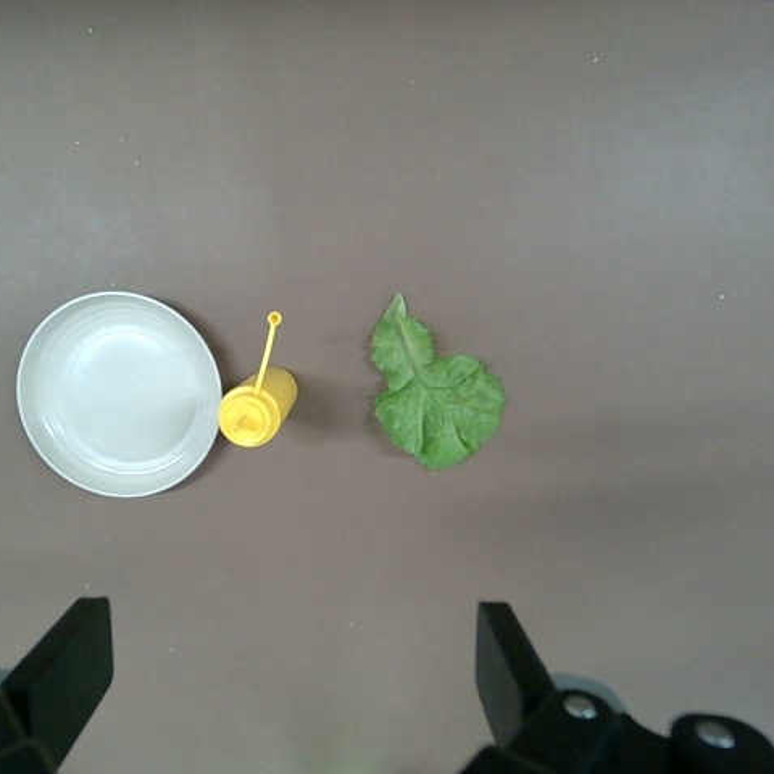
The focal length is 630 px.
Robot, is the yellow squeeze bottle under 6 inches from your finger tips?
1) Yes
2) No

2

